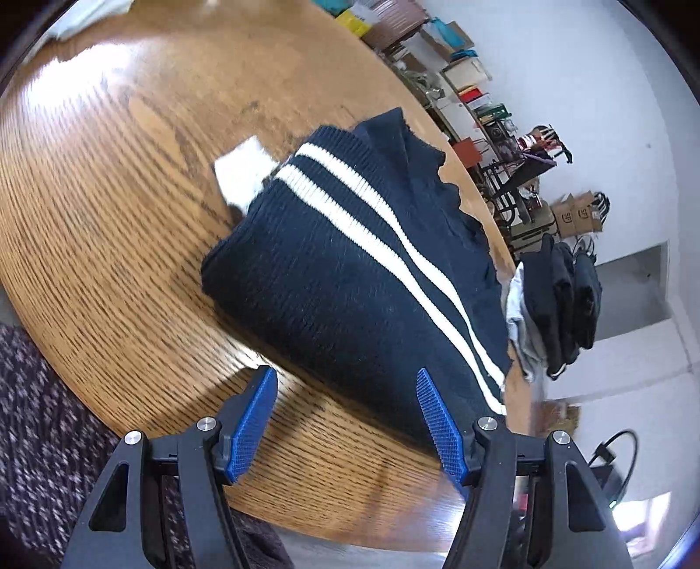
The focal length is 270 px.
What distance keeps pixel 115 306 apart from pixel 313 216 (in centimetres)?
10.6

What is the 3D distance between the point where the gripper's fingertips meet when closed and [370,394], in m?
0.029

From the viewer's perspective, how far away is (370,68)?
0.352 metres

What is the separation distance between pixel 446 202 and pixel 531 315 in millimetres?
278

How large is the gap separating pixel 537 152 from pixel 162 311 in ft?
7.078

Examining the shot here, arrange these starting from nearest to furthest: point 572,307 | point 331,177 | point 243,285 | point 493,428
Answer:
point 493,428, point 243,285, point 331,177, point 572,307

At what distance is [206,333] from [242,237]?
0.046 meters

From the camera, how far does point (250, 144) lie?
0.146 metres

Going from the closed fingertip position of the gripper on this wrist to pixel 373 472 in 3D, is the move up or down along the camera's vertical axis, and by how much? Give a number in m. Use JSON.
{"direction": "down", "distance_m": 0.080}

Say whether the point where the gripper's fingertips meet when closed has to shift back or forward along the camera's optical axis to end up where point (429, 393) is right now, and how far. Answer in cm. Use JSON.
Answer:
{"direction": "back", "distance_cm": 3.3}

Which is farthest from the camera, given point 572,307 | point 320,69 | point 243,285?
point 572,307

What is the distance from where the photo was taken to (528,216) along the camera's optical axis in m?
1.773

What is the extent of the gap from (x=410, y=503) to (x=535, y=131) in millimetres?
2268

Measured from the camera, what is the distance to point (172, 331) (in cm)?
9.8

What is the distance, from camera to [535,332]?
415mm

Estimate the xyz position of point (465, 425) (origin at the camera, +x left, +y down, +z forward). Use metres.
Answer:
(-0.039, 0.041, 0.074)

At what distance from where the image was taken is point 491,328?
0.301 meters

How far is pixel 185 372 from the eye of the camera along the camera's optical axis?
98 millimetres

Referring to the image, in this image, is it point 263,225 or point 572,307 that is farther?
point 572,307

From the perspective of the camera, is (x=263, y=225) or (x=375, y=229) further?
(x=375, y=229)

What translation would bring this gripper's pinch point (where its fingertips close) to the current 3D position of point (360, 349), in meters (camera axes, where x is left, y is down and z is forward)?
(-0.008, -0.008, 0.006)

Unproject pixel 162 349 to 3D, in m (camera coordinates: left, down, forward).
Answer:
(0.078, 0.022, 0.093)

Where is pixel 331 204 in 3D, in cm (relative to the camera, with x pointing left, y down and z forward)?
(0.8, -5.4, 14.7)

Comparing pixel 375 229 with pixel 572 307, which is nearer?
pixel 375 229

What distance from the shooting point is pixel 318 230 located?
134 mm

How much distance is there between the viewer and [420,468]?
0.177m

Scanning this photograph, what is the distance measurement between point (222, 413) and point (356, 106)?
32.8 cm
